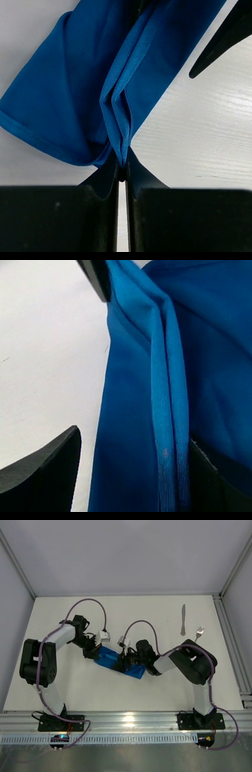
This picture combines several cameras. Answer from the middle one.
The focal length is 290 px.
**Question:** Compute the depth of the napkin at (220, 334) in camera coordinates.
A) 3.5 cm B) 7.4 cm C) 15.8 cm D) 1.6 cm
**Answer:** C

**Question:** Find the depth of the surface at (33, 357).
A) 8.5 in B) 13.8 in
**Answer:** A

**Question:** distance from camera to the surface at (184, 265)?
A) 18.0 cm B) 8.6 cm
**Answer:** A

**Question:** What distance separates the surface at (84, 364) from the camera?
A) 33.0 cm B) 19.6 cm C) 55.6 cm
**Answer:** B

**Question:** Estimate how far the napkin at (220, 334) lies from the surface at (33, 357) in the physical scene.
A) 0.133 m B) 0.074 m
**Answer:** A

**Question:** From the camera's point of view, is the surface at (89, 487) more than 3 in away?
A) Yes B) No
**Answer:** A

